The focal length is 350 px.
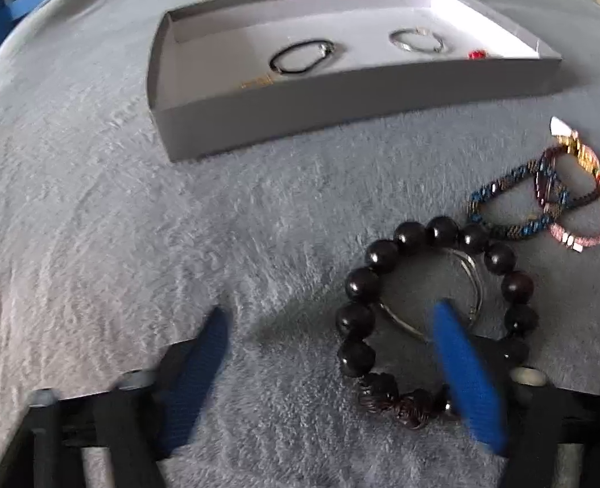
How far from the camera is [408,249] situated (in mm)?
139

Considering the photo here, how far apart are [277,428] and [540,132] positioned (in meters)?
0.224

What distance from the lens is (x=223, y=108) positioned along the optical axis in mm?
159

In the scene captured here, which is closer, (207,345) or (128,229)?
(207,345)

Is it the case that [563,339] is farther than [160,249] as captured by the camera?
No

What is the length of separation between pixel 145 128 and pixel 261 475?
0.665 feet

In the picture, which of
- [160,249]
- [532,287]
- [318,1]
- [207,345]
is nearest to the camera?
[207,345]

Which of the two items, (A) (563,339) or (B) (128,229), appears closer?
(A) (563,339)

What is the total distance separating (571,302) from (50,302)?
9.55 inches

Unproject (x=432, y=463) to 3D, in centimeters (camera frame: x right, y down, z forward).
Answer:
(4.4, 7.8, 9.8)

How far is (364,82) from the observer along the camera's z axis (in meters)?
0.166

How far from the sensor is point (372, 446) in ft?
0.344

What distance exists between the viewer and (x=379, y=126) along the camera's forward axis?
188 millimetres

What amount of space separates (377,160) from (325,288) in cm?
7.7

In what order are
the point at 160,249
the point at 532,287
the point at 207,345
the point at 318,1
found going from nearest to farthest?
the point at 207,345
the point at 532,287
the point at 160,249
the point at 318,1

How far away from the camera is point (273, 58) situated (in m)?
0.228

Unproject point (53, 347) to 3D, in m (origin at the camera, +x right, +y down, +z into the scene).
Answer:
(-0.112, 0.048, 0.125)

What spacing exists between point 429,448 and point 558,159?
7.16 inches

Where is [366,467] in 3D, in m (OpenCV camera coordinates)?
(0.021, 0.077, 0.101)

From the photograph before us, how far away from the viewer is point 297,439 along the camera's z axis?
11.0 centimetres

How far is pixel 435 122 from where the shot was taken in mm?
188

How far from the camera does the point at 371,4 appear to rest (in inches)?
10.93

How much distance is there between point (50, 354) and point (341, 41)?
0.932ft
